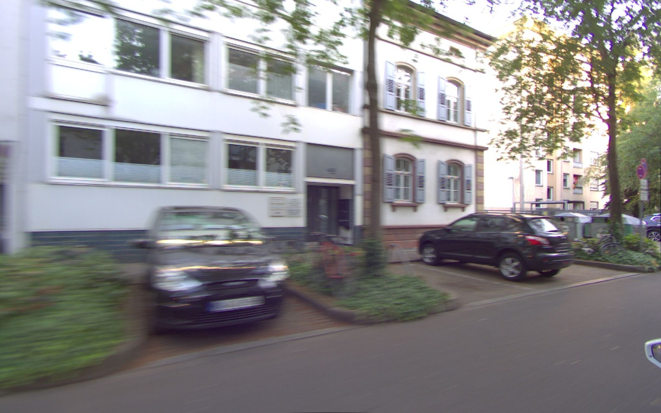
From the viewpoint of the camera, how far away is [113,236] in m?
8.87

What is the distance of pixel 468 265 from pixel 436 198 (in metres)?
5.36

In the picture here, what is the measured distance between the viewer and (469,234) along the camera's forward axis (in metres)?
9.21

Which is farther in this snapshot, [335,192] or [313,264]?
[335,192]

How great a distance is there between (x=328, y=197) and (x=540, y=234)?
297 inches

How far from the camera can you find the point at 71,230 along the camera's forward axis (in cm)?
845

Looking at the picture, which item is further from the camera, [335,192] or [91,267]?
[335,192]

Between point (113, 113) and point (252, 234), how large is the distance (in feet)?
20.6

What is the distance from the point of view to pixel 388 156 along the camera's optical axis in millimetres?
13490

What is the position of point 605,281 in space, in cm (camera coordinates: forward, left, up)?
(779, -626, -160)

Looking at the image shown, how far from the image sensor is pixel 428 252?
10.4 meters

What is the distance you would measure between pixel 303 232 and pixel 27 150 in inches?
298

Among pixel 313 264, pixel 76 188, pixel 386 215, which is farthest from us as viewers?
pixel 386 215

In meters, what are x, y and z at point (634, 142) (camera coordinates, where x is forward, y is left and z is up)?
(18.43, -16.39, 3.47)

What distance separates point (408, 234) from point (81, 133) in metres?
12.4

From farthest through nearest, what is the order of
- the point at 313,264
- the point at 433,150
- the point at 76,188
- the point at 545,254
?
the point at 433,150 → the point at 76,188 → the point at 545,254 → the point at 313,264

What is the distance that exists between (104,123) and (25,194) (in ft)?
7.79

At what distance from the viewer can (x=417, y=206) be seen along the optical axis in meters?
14.5

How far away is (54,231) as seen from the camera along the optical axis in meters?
8.27

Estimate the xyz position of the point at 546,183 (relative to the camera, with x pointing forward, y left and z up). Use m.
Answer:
(35.75, -22.48, 2.61)

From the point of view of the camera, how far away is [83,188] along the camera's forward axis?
28.1ft

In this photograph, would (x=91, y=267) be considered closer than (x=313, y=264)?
Yes

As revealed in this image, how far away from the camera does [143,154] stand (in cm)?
1339
